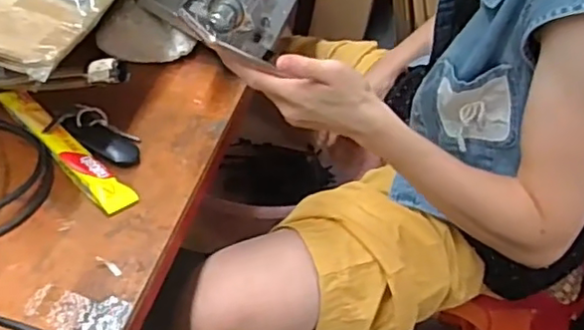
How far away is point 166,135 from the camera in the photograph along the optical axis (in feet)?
2.067

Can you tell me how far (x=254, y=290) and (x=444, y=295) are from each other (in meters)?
0.253

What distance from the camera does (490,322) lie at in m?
0.946

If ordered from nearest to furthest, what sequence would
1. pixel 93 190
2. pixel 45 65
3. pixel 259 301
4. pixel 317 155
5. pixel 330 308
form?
pixel 45 65 < pixel 93 190 < pixel 259 301 < pixel 330 308 < pixel 317 155

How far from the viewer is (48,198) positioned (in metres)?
0.540

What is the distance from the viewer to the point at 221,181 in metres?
1.025

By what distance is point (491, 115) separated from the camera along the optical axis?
714mm

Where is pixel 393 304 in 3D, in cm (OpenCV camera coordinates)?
(10.9, 15.0, 69.0)

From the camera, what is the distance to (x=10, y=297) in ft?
1.505

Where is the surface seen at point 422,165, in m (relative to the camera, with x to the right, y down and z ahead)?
(0.122, 0.000, 0.602)

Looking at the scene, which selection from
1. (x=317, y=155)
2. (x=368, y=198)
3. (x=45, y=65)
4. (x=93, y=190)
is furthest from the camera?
(x=317, y=155)

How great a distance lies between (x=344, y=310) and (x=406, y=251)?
0.307 ft

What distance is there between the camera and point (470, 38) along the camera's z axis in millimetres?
672

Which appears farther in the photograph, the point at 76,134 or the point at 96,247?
the point at 76,134

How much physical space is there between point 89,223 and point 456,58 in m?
0.415

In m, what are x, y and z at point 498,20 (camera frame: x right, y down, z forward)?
(0.202, -0.141, 0.627)

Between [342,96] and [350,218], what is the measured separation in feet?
0.574

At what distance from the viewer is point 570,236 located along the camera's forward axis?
0.652m

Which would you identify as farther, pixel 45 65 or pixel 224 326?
pixel 224 326

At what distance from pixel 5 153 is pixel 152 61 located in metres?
0.212

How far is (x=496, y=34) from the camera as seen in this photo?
635 mm

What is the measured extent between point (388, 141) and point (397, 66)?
1.424 ft

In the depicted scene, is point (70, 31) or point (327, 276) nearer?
point (70, 31)
